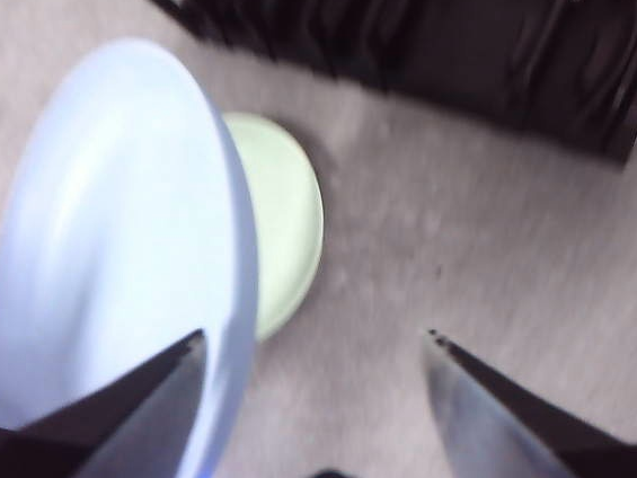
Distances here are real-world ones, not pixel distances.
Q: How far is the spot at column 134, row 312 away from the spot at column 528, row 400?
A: 17.9 centimetres
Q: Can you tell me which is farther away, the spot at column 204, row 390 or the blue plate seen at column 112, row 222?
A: the blue plate seen at column 112, row 222
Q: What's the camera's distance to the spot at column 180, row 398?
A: 10.8 centimetres
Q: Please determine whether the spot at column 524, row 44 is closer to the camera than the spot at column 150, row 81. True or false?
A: false
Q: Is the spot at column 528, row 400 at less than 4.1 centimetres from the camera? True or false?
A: false
